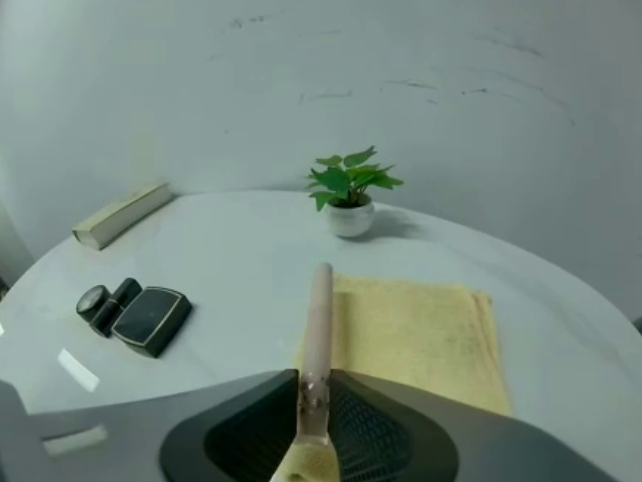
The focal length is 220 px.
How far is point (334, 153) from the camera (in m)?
0.371
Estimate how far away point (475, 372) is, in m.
0.120
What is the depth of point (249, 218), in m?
0.346
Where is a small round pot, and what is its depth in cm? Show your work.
Location: (345, 224)
Edges: (328, 222), (371, 216)
Apparent span = √((371 - 328)² + (222 - 216)²) = 43 px
Actual span ≈ 5.0 cm
Distance from the camera = focal length × actual span / apparent span = 220 × 5.0 / 43 = 25.6 cm
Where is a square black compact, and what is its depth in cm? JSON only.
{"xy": [157, 312], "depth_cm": 17.7}
